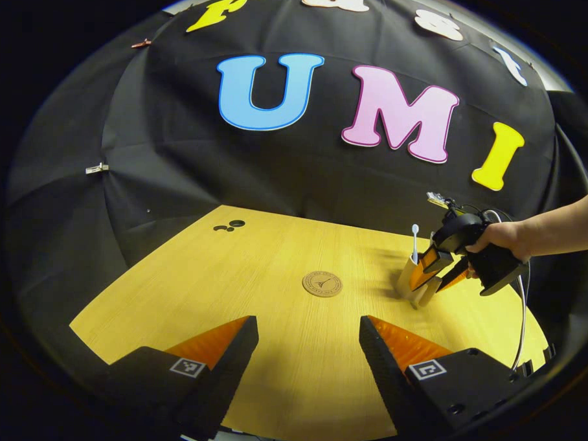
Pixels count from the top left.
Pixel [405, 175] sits 59.0 cm from the camera.
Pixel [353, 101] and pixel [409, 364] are 64.5 cm apart.
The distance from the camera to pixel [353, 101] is 48.9 cm.
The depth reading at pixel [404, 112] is 47.6 cm.
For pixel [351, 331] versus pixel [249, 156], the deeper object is pixel [249, 156].
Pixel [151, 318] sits 26.0 cm from the camera.
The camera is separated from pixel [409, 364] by 7.0 cm.
